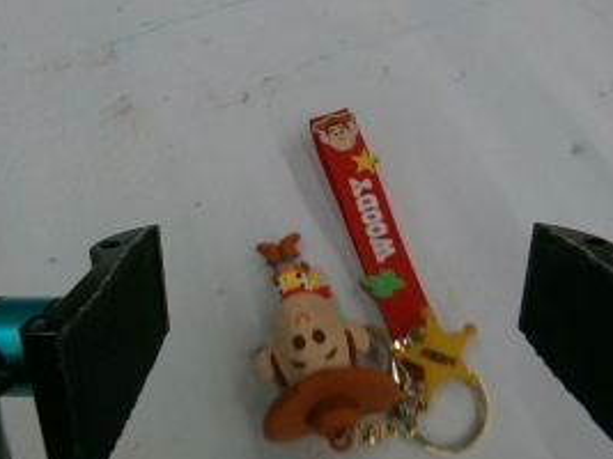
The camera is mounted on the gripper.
The white worktop at x=33, y=74 or the spot at x=563, y=361: which one is farther away from the camera?
white worktop at x=33, y=74
I'm wondering how far the white worktop at x=33, y=74 is from the spot at x=563, y=361. [centimetres] Just the number.
24.2
The spot at x=501, y=223 or the spot at x=308, y=49, which one's closer?
spot at x=501, y=223
What distance separates the spot at x=494, y=26 from the spot at x=99, y=136? [centimetres] Just the number.
19.1
